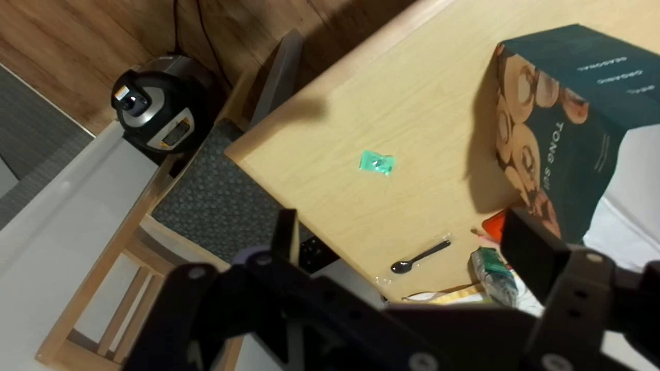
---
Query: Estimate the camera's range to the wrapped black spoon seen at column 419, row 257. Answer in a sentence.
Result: Seen from the camera, the wrapped black spoon seen at column 419, row 257 lies at a depth of 78.1 cm.
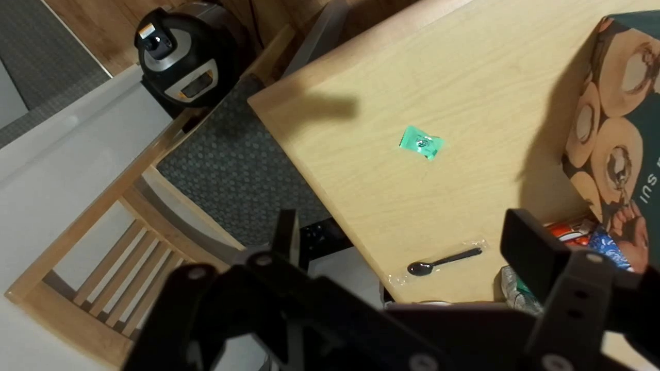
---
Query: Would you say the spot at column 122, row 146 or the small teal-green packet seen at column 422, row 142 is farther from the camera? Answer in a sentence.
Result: Of the two, the spot at column 122, row 146 and the small teal-green packet seen at column 422, row 142, the farther is the spot at column 122, row 146.
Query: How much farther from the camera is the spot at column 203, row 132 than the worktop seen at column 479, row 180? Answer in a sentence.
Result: Relative to the worktop seen at column 479, row 180, the spot at column 203, row 132 is further back by 34.4 cm.
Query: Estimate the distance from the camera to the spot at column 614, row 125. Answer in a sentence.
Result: Looking through the camera, the spot at column 614, row 125 is about 40.5 cm away.
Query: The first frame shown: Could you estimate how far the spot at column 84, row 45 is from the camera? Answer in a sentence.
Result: The camera is separated from the spot at column 84, row 45 by 128.2 cm.
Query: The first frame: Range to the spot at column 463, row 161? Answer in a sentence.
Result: Looking through the camera, the spot at column 463, row 161 is about 65.1 cm away.
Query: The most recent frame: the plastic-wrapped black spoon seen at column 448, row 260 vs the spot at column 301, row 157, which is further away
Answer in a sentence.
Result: Out of the plastic-wrapped black spoon seen at column 448, row 260 and the spot at column 301, row 157, the one further from the camera is the plastic-wrapped black spoon seen at column 448, row 260.
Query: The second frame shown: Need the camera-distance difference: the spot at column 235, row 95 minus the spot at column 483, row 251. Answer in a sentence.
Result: Along the optical axis, the spot at column 235, row 95 is offset behind the spot at column 483, row 251 by 19.9 cm.
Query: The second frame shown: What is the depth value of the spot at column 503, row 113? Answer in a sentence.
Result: Seen from the camera, the spot at column 503, row 113 lies at a depth of 51.7 cm.
